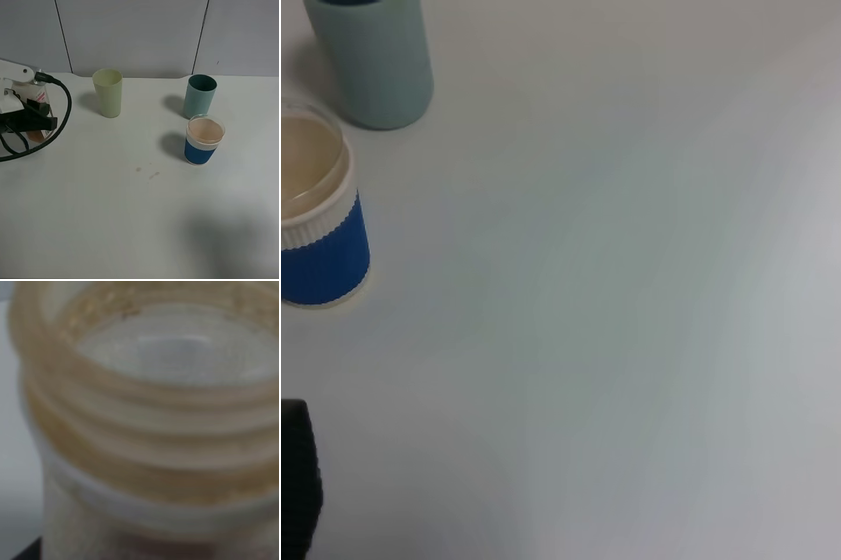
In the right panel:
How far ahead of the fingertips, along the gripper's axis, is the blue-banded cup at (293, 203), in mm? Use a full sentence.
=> The approach depth from the fingertips to the blue-banded cup at (293, 203) is about 203mm.
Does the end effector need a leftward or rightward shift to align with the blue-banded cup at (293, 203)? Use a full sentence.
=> For alignment with the blue-banded cup at (293, 203), the direction of travel is left.
